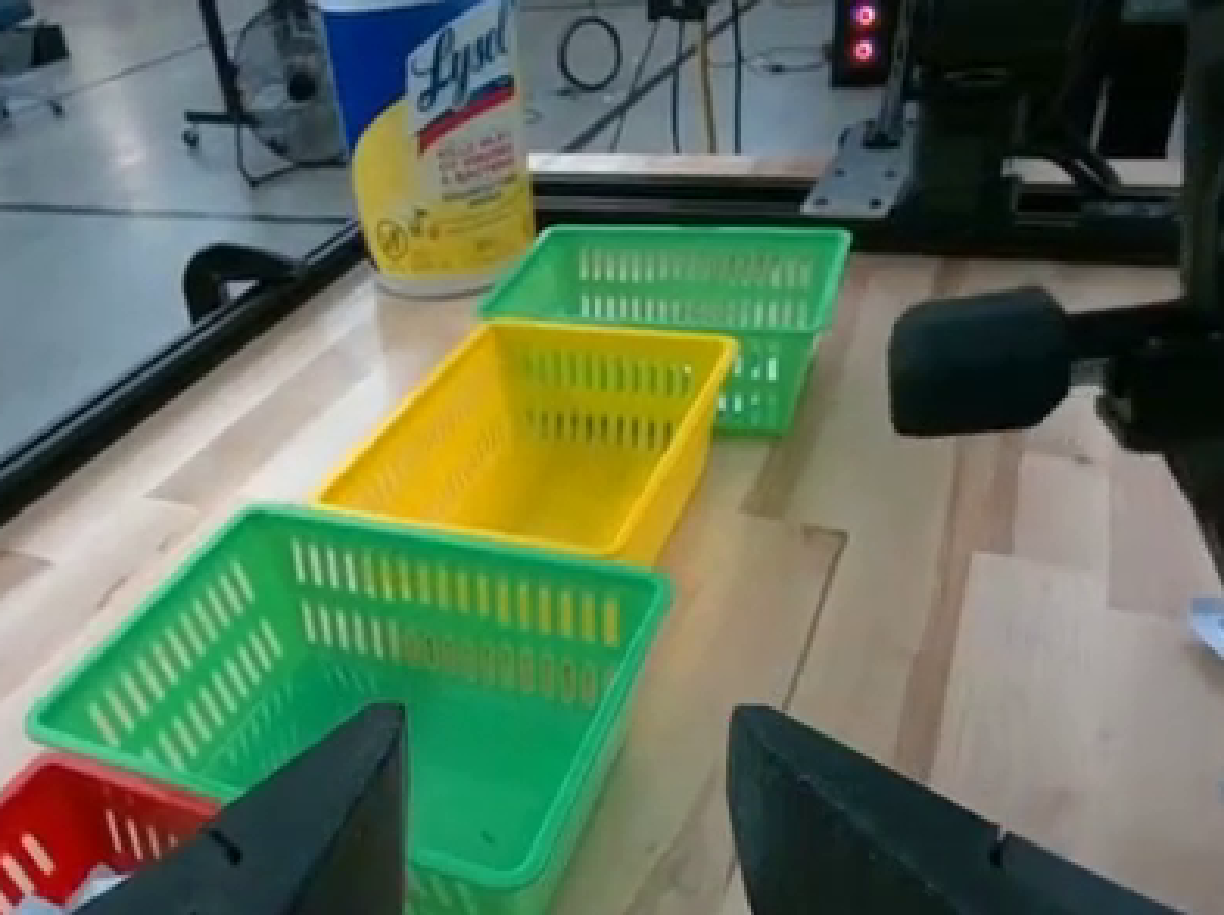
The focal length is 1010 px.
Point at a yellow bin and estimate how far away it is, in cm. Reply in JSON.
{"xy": [543, 446], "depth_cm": 45.1}
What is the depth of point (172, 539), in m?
0.442
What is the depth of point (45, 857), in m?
0.259
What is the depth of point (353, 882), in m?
0.081
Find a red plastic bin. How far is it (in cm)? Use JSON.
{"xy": [79, 813], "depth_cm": 26.3}
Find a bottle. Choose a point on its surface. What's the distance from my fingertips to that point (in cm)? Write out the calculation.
Where the fingertips would meet: pixel (573, 746), depth ~ 11.0 cm
Bottle: pixel (425, 51), depth ~ 53.0 cm
Ahead = object depth - fingertip depth = 53.0 - 11.0 = 42.0 cm
Right of the fingertips ~ -3.9 cm
Down from the fingertips ~ -29.3 cm
Distance = sqrt(ahead**2 + right**2 + down**2) = sqrt(42.0**2 + (-3.9)**2 + (-29.3)**2) = 51.4 cm
